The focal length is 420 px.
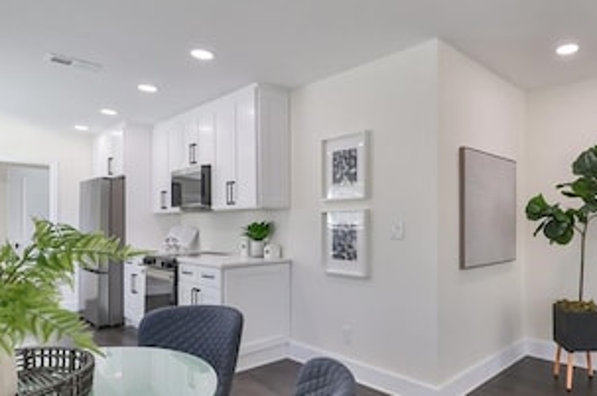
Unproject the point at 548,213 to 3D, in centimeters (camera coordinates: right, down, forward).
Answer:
(191, 11, 280)

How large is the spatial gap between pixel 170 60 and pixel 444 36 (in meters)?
2.08

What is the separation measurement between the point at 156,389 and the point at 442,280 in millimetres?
1865

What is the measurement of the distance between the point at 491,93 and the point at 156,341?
9.36 feet

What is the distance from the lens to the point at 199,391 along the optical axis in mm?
1406

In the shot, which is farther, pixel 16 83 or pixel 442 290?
pixel 16 83

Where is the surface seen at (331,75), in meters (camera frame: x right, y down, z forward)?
(0.36, -1.01, 3.62)

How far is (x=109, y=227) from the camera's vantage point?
576cm

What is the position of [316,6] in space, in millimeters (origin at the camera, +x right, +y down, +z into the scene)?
(162, -1087, 2518)

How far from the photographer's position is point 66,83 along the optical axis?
4.44 meters

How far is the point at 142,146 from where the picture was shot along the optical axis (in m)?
5.91

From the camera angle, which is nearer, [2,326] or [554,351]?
[2,326]

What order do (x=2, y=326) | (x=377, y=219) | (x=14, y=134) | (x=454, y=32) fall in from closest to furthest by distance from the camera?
(x=2, y=326)
(x=454, y=32)
(x=377, y=219)
(x=14, y=134)

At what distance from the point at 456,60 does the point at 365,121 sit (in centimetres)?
82

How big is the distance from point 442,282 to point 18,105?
15.7ft

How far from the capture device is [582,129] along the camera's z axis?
10.2 feet

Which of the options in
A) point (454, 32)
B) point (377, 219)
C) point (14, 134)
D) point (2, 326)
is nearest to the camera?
point (2, 326)

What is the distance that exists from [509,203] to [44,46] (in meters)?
3.63

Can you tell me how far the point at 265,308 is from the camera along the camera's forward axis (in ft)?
12.5

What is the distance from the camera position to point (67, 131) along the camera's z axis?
665cm

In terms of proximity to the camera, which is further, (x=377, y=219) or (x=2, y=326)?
(x=377, y=219)

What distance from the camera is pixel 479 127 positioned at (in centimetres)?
304

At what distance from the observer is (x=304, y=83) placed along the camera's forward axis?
12.8 ft
